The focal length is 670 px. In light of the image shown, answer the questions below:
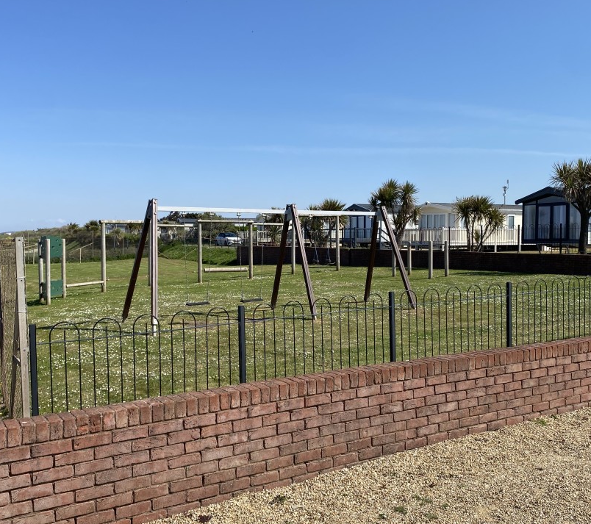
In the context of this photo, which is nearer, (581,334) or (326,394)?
(326,394)

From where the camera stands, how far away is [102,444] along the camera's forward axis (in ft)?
15.8

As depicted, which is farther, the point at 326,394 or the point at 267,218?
the point at 267,218

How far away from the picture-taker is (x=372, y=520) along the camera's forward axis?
4.99m

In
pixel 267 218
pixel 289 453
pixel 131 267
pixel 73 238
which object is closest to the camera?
pixel 289 453

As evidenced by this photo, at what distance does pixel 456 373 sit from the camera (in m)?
6.69

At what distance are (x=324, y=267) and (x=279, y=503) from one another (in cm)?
2392

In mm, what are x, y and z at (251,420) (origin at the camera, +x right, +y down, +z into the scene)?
(-359, 1299, 5501)

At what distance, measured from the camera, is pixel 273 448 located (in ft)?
18.4

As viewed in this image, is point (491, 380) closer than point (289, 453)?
No

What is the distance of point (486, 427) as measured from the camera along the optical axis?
22.7 ft

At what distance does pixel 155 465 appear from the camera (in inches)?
199

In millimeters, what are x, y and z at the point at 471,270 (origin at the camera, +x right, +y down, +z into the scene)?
(6578, 303, 24940)

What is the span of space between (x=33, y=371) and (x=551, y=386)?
215 inches

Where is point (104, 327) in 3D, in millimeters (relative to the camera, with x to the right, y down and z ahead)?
(-3367, 1152, 11815)

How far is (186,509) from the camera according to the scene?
17.0 feet

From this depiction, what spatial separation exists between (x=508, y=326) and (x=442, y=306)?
6344 mm

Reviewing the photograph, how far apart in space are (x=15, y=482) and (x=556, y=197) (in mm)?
34984

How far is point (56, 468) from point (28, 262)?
38198 millimetres

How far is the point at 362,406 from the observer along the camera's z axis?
609 cm

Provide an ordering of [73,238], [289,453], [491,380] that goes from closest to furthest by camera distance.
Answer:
[289,453]
[491,380]
[73,238]

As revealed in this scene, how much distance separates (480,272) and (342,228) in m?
7.61

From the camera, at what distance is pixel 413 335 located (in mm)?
10255
